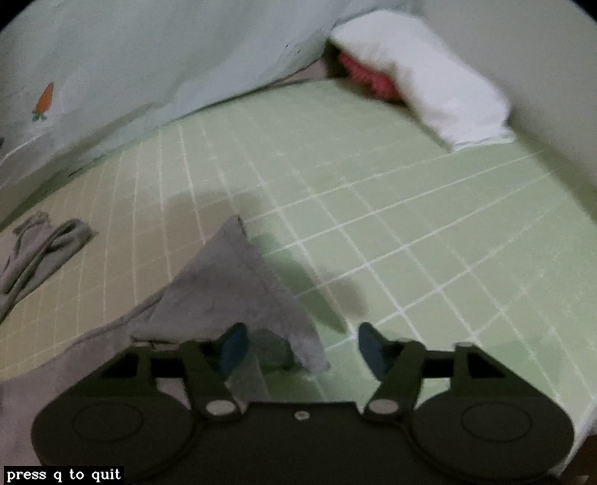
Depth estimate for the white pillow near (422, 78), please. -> about 12.9 inches
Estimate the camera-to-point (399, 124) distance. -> about 14.0 inches
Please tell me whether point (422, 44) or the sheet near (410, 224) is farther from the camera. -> point (422, 44)
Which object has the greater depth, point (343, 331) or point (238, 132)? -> point (238, 132)
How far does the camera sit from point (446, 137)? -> about 12.6 inches
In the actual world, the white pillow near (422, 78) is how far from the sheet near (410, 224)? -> about 10.6 inches
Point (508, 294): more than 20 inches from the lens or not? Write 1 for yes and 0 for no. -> 0
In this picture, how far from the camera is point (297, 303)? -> about 7.1 inches
